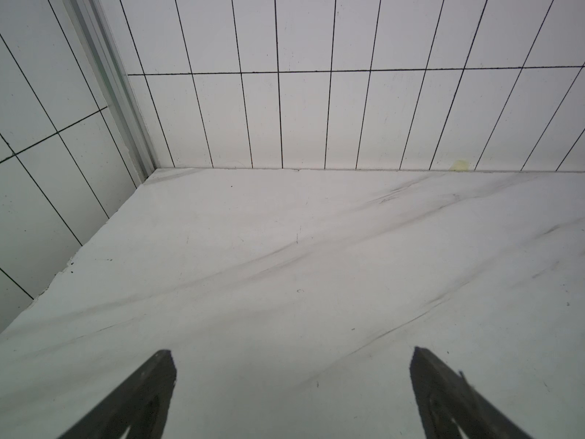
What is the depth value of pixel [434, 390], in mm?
79
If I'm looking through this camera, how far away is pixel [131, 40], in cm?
34.6
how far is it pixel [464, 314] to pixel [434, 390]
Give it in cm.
16.4
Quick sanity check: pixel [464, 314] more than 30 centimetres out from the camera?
no
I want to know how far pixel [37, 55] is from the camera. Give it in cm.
28.5
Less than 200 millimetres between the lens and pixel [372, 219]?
no
